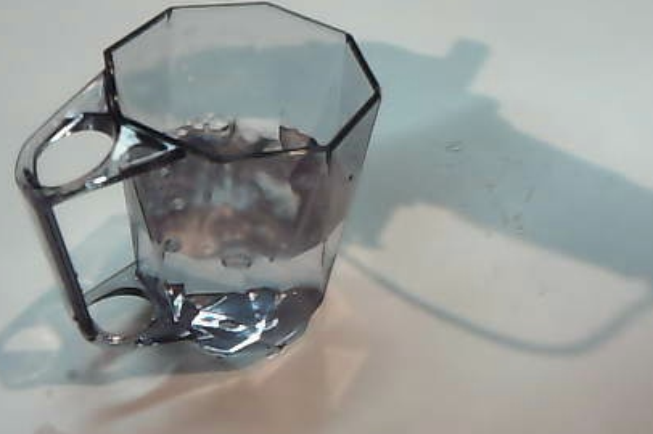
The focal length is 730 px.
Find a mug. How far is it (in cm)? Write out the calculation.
Position in the image: (235, 110)
Endpoints: (136, 342), (238, 4)
Apparent span = √((238 − 136)² + (342 − 4)²) = 353 px
Real span ≈ 12.1 cm
Distance from the camera = focal length × real span / apparent span = 730 × 12.1 / 353 = 25.0 cm
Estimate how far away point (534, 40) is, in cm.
43.5
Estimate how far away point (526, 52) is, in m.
0.425
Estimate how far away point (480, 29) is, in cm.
43.8
